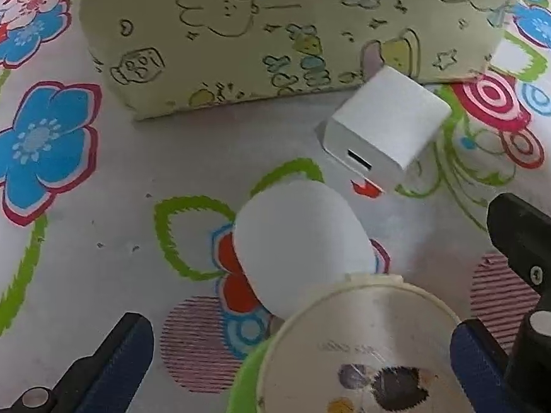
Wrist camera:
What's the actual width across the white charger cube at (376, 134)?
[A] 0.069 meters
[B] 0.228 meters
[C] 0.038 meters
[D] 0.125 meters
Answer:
C
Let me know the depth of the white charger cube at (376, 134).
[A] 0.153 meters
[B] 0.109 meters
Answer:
A
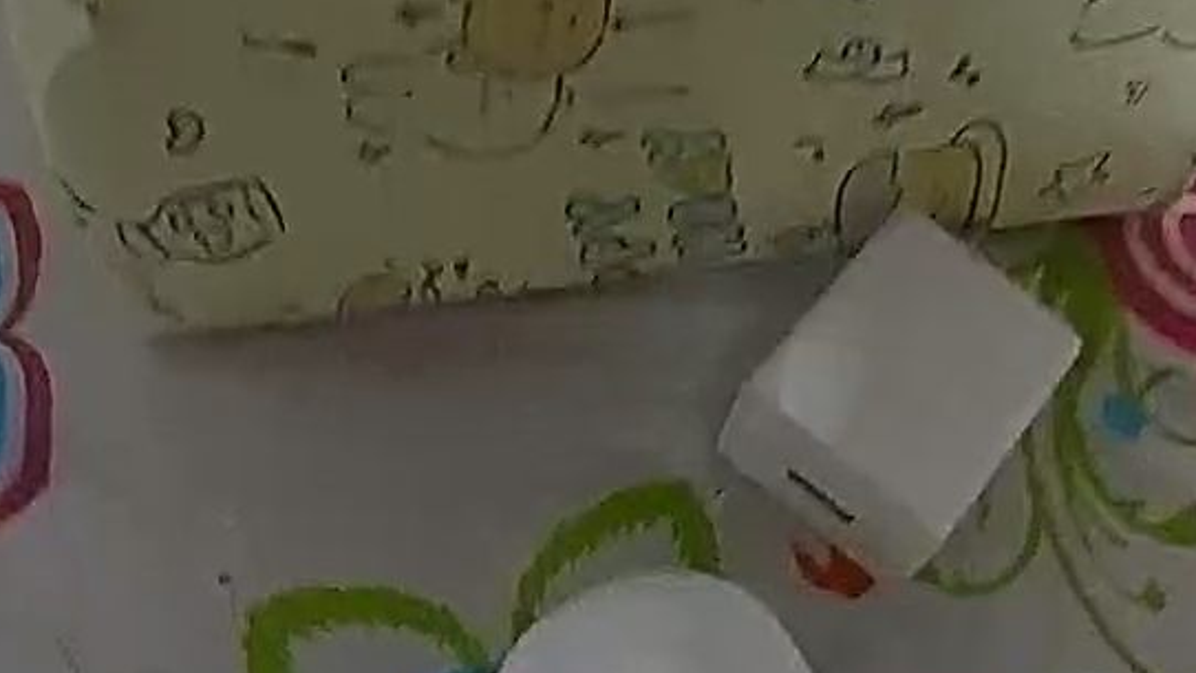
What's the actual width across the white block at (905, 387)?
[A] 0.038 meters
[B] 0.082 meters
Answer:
A
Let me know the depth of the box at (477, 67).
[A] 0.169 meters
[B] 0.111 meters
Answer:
A
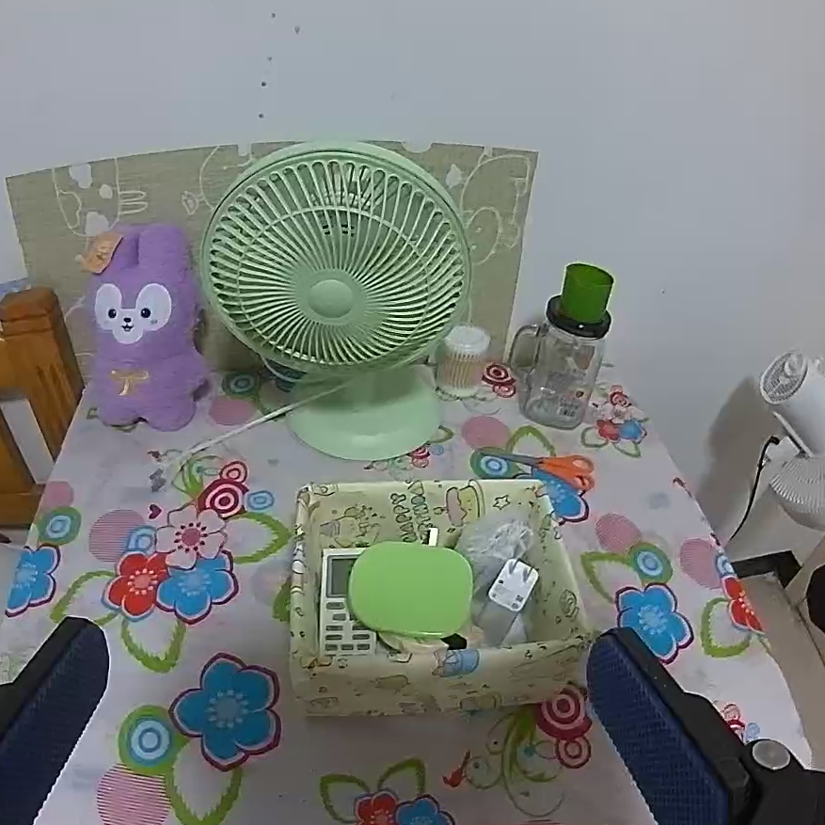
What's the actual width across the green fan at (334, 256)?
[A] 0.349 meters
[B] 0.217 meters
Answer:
B
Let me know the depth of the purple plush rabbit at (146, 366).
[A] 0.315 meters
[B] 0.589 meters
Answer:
B
